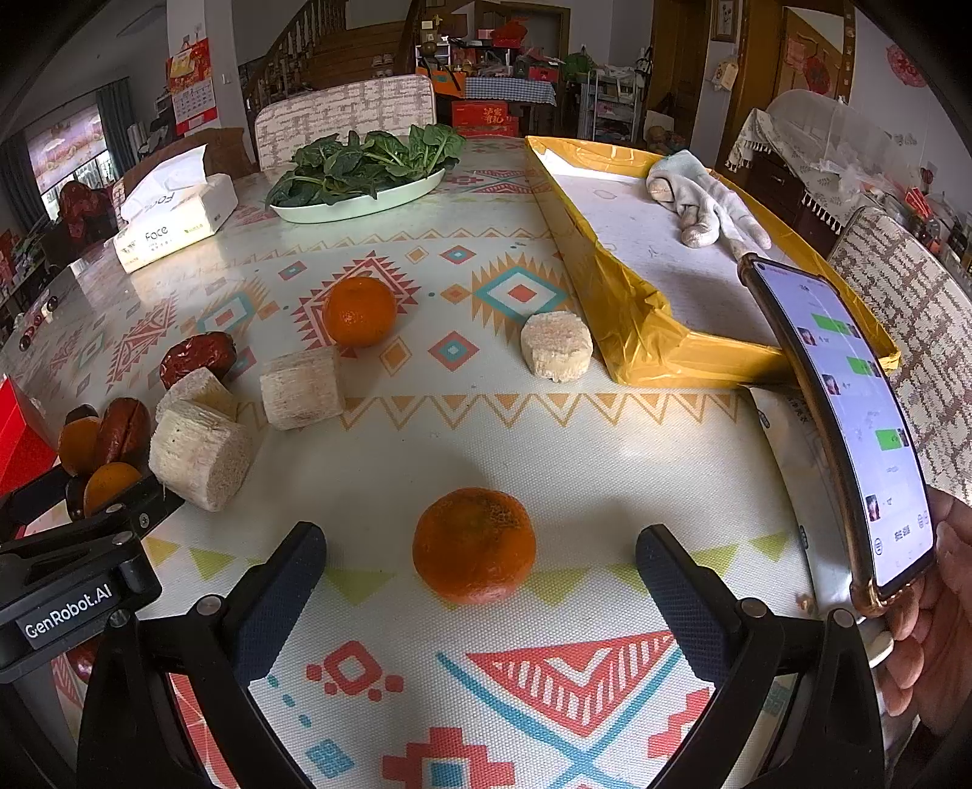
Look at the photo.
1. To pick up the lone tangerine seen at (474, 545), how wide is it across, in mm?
32
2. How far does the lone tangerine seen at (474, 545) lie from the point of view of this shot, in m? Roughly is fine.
0.09
